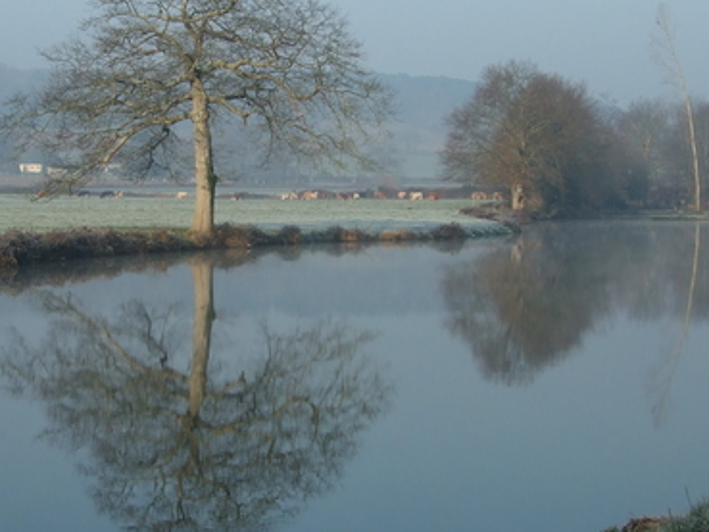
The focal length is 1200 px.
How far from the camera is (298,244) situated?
124ft

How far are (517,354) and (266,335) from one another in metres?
3.58

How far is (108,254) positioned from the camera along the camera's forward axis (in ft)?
104

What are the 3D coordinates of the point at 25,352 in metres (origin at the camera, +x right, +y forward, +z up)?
(-4.23, 15.18, -1.13)

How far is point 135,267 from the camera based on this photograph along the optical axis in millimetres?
28325

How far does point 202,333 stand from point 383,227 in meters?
27.6

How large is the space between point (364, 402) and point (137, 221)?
29251mm

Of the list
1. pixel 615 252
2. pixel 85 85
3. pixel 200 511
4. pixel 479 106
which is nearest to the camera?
pixel 200 511

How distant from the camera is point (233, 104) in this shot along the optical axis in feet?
104

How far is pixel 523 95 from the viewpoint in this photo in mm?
56291

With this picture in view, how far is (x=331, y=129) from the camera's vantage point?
31.6 meters

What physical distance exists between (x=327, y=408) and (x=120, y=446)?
2665mm

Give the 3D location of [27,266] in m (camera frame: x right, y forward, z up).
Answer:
(-7.90, 28.48, -0.02)

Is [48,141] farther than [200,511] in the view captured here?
Yes

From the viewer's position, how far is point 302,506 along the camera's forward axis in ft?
29.4

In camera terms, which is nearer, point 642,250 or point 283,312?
point 283,312

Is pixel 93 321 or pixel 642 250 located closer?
pixel 93 321

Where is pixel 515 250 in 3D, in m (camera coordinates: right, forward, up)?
(4.86, 37.70, 0.50)

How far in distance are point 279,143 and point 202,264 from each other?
3.96 m

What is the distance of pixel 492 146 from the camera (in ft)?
188

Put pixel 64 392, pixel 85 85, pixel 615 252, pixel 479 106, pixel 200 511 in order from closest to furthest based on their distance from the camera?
pixel 200 511
pixel 64 392
pixel 85 85
pixel 615 252
pixel 479 106

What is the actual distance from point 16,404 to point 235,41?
65.0 ft

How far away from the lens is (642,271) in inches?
1174
